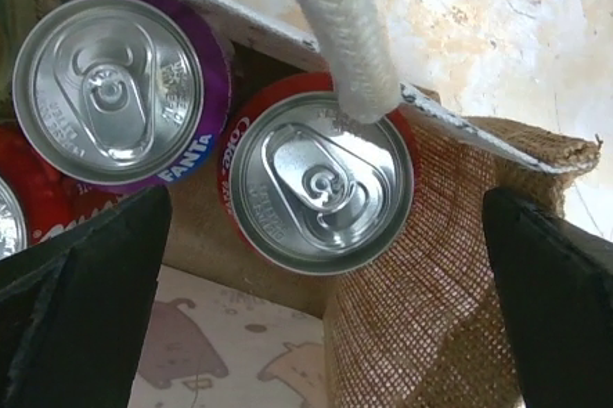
**From the fingertips, how far forward (along the gripper axis) is the purple can at (121, 76)? Use a full sentence.**
To be level with the purple can at (121, 76), the gripper must still advance 3 centimeters.

**Can you tell which is nearer the fingertips, the red can at (314, 183) or the canvas bag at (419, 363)? Use a full sentence.**
Of the canvas bag and the red can at (314, 183), the fingertips are closer to the red can.

**Is the purple can at (121, 76) located on the left relative to the gripper in this image?**
Yes.

